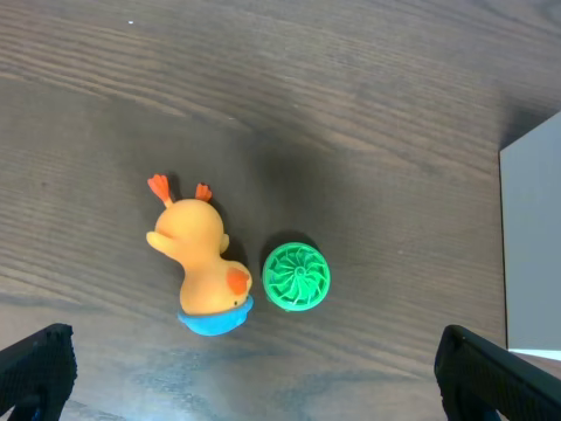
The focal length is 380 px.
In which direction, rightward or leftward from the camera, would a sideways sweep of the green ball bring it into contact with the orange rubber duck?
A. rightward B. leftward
B
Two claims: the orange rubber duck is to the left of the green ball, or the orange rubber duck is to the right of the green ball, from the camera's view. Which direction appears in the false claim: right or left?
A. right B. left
A
